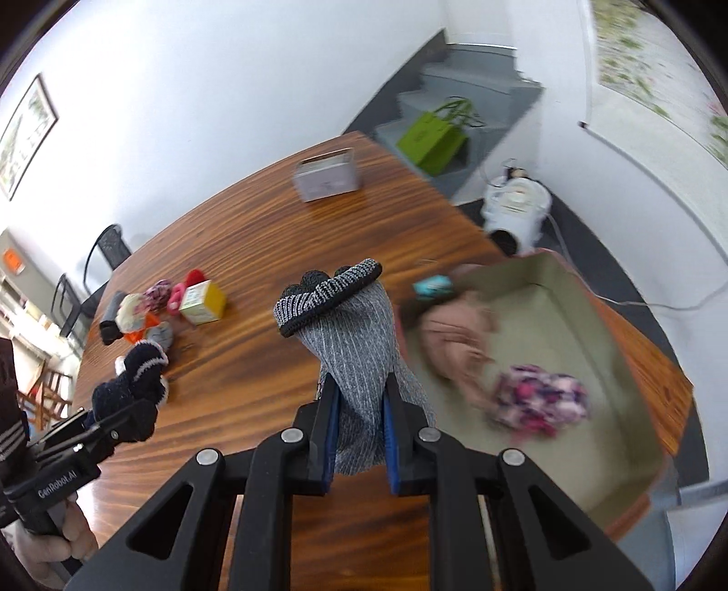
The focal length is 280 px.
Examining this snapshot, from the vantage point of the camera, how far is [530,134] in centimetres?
92.8

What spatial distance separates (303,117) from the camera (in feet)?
4.955

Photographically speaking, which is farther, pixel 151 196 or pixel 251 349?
pixel 151 196

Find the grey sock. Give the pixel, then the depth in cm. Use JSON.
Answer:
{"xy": [359, 345], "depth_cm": 10.3}

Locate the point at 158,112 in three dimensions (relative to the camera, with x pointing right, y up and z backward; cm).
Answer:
(-134.6, 132.7, -114.3)

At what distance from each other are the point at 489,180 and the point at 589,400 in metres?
1.247

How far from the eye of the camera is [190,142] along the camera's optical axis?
1405mm

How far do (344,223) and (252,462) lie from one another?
1.315 feet

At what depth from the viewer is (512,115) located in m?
0.861

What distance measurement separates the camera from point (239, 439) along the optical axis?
0.857ft

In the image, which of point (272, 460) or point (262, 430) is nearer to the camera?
point (272, 460)

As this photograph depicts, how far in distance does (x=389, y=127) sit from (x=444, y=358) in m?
1.895

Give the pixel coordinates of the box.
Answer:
(605,345)

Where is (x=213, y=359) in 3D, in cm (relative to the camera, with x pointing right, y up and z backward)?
(-19.6, -6.7, -33.8)

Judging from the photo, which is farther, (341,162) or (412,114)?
(412,114)

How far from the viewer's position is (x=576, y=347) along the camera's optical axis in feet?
0.702

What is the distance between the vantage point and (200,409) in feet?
0.972

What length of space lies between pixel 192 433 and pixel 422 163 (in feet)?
3.856

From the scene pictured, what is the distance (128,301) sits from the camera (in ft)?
1.066
